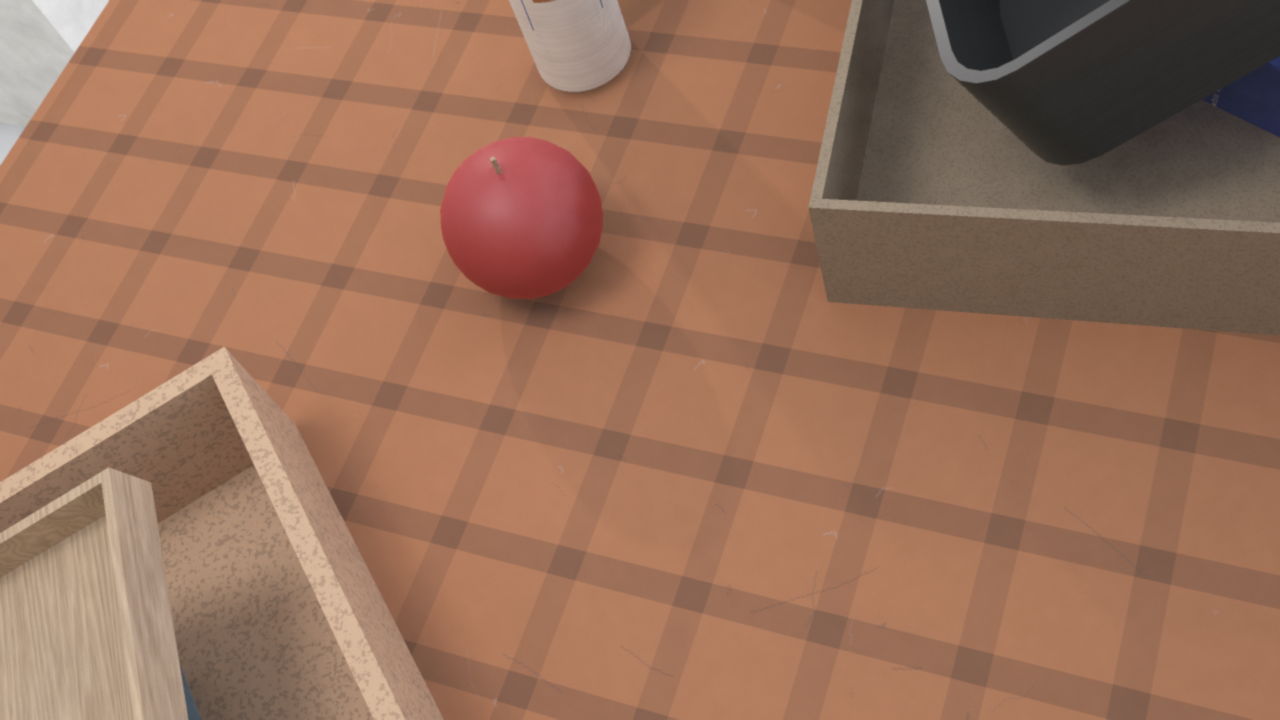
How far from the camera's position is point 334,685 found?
616mm

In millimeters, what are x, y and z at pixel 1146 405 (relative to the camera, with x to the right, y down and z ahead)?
(216, 19, 601)

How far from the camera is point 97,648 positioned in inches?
21.66

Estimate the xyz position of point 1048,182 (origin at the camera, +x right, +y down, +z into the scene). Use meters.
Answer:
(0.193, -0.084, 0.666)

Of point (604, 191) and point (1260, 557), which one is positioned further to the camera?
point (604, 191)

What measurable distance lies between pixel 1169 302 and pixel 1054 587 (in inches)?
5.28

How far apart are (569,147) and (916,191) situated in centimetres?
18.7

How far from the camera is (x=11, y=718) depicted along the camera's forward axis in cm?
55.8

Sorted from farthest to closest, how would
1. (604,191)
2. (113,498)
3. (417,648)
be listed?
(604,191) > (417,648) > (113,498)

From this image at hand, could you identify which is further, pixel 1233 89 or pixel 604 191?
pixel 604 191

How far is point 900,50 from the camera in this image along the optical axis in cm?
72.7

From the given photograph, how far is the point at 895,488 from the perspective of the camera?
0.607 meters

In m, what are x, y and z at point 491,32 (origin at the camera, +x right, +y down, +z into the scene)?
(-0.085, -0.188, 0.805)

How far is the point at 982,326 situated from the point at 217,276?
0.402m

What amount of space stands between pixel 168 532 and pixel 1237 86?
0.543 m

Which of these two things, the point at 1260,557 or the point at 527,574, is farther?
the point at 527,574

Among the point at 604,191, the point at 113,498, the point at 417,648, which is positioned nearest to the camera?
the point at 113,498

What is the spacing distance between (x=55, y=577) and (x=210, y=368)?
111 millimetres

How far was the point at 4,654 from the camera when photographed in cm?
57.2

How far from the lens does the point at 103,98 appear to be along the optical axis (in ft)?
2.792

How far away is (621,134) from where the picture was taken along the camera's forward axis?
2.442 feet

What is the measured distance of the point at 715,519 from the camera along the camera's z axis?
0.619 m

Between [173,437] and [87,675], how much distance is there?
0.424ft
